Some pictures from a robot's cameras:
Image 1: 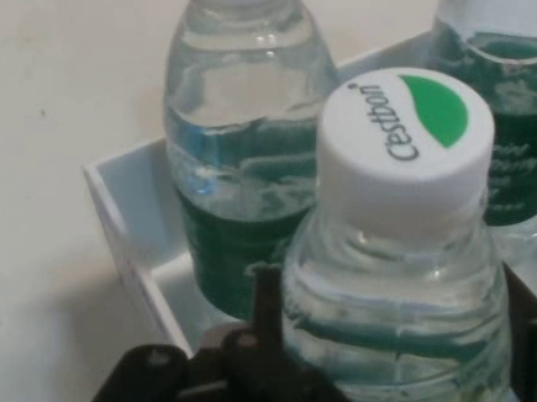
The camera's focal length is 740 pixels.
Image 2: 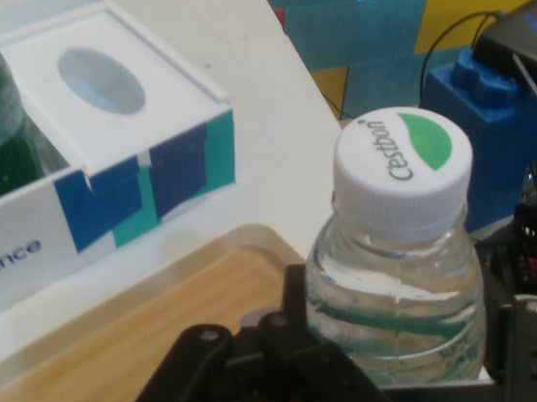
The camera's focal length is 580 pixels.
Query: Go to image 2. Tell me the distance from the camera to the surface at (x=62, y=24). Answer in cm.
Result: 42.9
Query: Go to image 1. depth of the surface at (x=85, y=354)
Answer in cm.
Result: 32.1
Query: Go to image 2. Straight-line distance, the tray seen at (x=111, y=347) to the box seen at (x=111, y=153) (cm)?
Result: 11.3
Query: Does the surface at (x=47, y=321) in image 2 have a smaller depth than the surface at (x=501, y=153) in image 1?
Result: No
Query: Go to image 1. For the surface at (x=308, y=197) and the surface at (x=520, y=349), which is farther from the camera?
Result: surface at (x=308, y=197)
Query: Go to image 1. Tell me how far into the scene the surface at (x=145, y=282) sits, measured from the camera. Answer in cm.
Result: 25.1
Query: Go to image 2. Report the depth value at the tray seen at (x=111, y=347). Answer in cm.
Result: 33.4
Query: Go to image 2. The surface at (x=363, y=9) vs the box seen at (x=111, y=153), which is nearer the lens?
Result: box seen at (x=111, y=153)
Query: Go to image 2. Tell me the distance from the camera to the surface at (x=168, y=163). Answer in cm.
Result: 37.0
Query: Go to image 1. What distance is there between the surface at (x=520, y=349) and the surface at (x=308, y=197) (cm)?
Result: 10.2
